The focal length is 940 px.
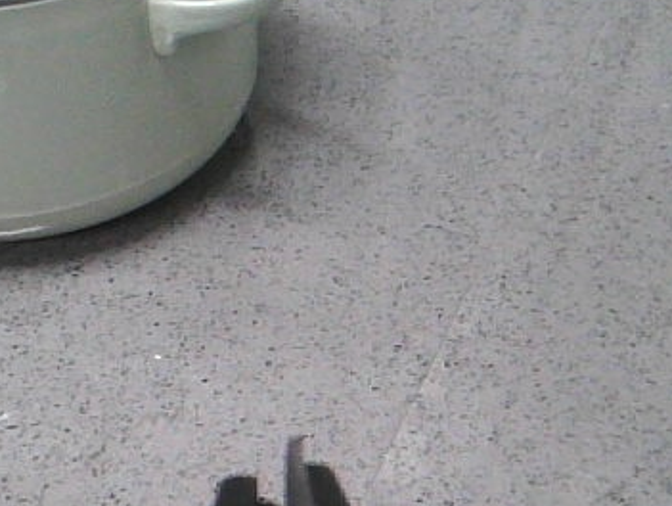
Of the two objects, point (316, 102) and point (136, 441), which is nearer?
point (136, 441)

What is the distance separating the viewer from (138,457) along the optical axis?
14.16 inches

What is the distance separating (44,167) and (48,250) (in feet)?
0.203

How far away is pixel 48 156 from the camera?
1.246 ft

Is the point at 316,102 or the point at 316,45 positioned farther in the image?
the point at 316,45

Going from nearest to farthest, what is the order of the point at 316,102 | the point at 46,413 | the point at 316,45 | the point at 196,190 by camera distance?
the point at 46,413, the point at 196,190, the point at 316,102, the point at 316,45

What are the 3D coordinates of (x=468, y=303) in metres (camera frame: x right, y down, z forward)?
(0.059, 0.023, 0.429)

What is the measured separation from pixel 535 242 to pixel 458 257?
0.039 metres

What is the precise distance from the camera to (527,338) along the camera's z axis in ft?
1.368

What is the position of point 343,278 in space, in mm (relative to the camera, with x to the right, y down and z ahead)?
(3, 12, 433)

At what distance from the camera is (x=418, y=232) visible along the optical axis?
45.8 cm

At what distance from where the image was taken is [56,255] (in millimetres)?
430

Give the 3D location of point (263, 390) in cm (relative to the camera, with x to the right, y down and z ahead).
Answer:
(-3.0, 5.7, 38.6)

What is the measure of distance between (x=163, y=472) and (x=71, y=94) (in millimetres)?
151

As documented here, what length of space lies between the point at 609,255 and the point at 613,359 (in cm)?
6.3

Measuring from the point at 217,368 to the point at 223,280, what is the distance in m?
0.050

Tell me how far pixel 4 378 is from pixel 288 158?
18.6 centimetres

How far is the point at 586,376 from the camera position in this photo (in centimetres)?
40.4

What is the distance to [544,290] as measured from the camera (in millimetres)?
438

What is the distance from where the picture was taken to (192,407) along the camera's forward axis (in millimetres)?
377

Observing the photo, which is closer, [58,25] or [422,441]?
[58,25]

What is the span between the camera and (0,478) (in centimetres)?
34.8

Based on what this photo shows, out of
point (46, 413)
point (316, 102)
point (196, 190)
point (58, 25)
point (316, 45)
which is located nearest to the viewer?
point (58, 25)
